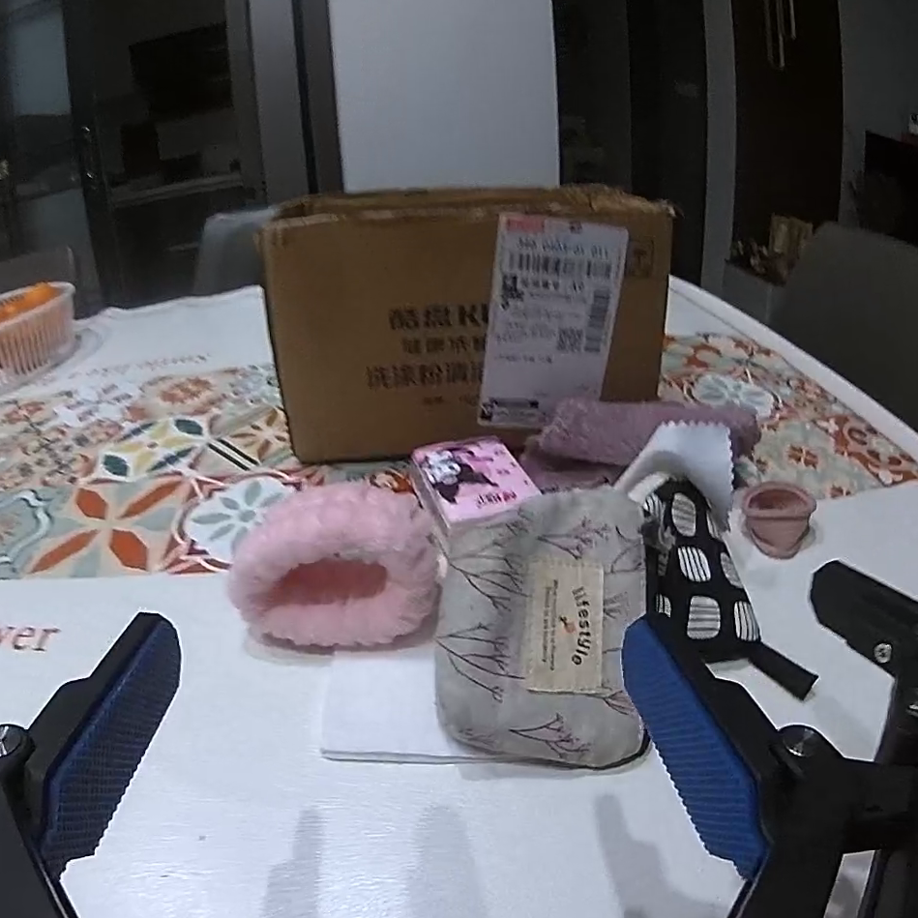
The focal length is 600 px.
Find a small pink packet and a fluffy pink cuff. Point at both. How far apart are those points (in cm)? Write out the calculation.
Small pink packet: at (463, 481), depth ≈ 29.4 cm
Fluffy pink cuff: at (340, 564), depth ≈ 23.1 cm
Offset across the image ≈ 6.3 cm
Depth offset = 29.4 - 23.1 = 6.3 cm
Distance = sqrt(offset across the image^2 + depth offset^2) = sqrt(6.3^2 + 6.3^2) = 8.9 cm
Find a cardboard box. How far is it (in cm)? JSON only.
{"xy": [383, 276], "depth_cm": 30.6}
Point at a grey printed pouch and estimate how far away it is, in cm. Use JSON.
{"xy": [544, 585], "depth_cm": 20.2}
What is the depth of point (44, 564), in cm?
29.8
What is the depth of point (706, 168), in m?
2.365
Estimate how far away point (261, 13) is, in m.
1.327
